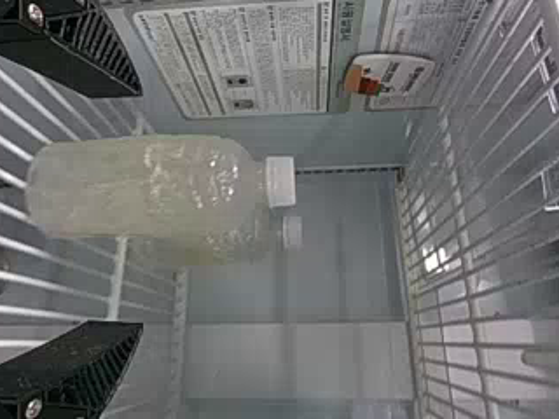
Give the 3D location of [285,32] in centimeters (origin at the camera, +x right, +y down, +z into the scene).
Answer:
(0.5, -13.0, 27.7)

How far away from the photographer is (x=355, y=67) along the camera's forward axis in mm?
304

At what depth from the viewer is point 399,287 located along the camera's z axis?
0.47 meters

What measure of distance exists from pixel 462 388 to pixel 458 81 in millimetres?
242

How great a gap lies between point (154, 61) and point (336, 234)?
301 millimetres

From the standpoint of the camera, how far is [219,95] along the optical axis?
0.35 metres

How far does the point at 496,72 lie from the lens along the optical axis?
0.798ft

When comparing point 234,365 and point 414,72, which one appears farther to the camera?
point 234,365

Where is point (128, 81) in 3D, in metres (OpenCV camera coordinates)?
(-0.068, -0.058, 0.169)

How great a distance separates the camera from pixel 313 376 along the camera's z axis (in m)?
0.43

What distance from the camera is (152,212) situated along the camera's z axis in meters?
0.22

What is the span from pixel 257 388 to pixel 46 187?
323mm

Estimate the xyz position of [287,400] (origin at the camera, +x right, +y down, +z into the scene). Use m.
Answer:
(0.009, 0.217, 0.430)

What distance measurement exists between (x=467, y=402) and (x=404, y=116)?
26.1 cm

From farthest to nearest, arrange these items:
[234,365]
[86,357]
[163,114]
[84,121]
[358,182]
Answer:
[358,182] > [234,365] > [163,114] > [84,121] > [86,357]

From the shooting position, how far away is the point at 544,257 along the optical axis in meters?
0.45

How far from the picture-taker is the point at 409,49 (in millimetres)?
293

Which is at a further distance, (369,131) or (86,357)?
(369,131)

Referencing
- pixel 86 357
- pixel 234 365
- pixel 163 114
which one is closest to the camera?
pixel 86 357

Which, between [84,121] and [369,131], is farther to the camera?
[369,131]

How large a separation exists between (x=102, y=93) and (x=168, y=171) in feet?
0.18

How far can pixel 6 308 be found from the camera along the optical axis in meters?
0.20

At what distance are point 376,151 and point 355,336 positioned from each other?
218 millimetres
